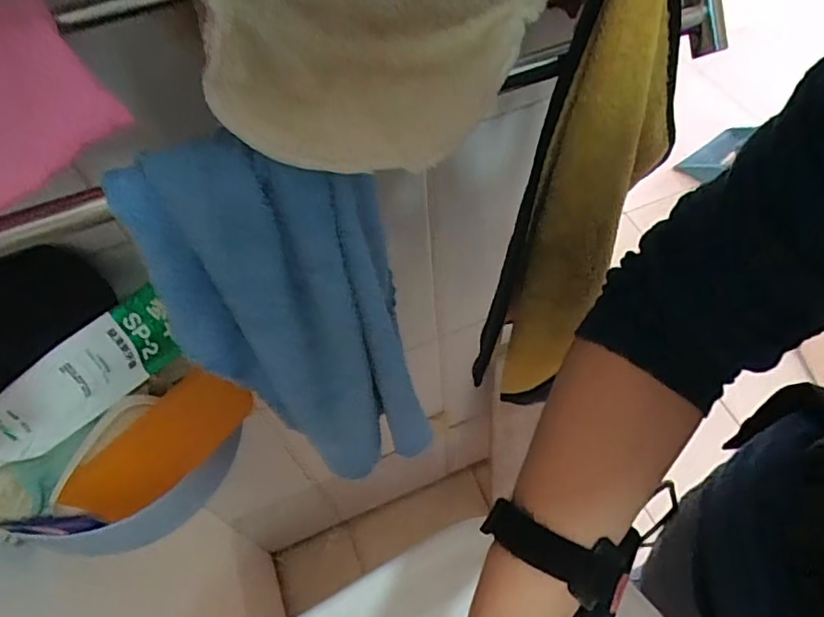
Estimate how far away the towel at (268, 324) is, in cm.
37.7
